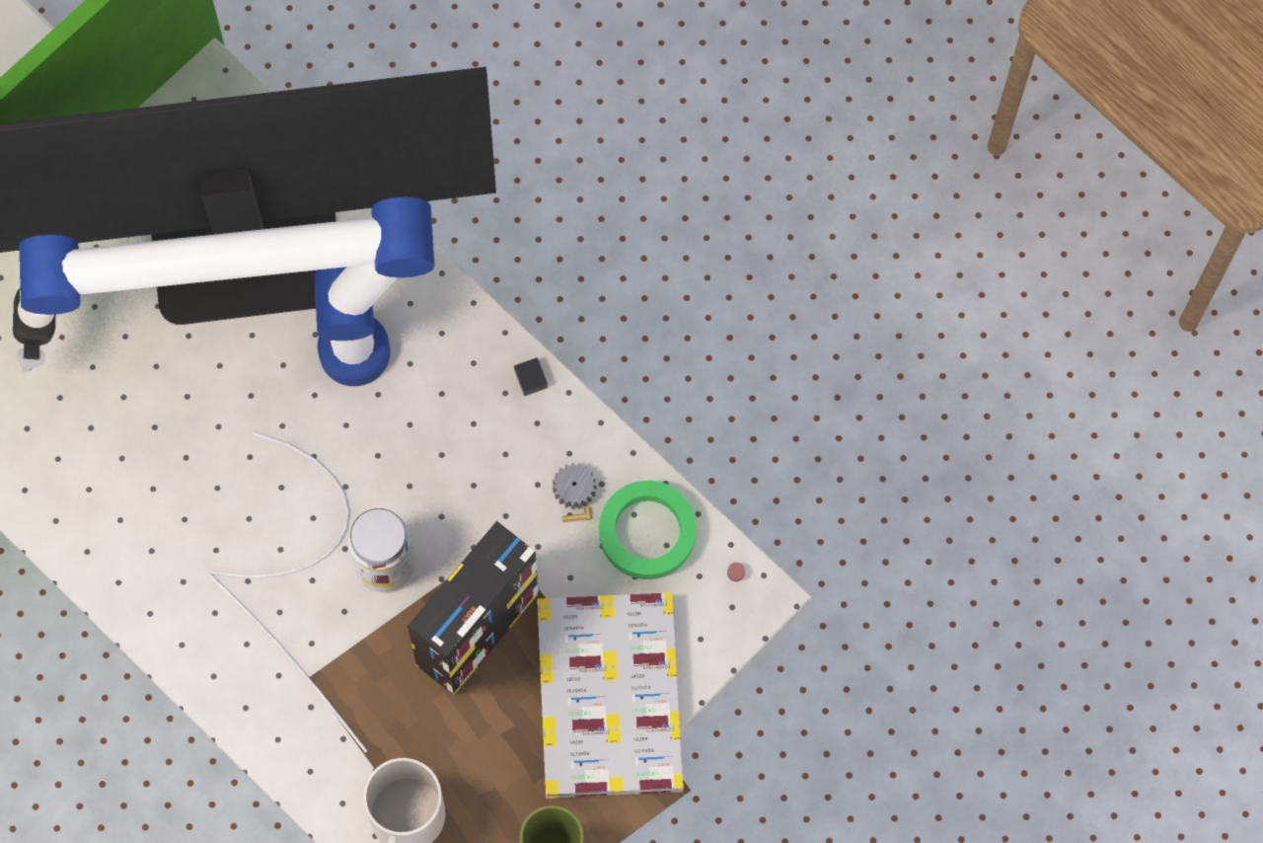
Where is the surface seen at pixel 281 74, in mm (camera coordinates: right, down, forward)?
(-513, -509, 5279)

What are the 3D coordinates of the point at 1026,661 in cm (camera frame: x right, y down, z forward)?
(55.4, 33.7, 504.0)

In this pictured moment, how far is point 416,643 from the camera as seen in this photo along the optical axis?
4.01m

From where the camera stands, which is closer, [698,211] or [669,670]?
[669,670]

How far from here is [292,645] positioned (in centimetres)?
415.7

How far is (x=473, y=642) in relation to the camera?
4.02 m

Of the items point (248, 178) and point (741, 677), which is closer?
point (248, 178)

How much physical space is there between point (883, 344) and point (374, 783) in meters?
1.40

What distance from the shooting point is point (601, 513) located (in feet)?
13.71

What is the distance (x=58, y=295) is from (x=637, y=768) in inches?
33.39

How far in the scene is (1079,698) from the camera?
16.491ft

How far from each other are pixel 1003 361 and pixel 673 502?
3.638ft

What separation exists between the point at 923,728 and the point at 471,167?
1.29 metres

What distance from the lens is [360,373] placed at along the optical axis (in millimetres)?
4214

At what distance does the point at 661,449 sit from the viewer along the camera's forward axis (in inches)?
201.68

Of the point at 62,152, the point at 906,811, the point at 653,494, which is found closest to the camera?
the point at 62,152

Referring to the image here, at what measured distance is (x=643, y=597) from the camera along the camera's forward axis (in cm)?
414.9
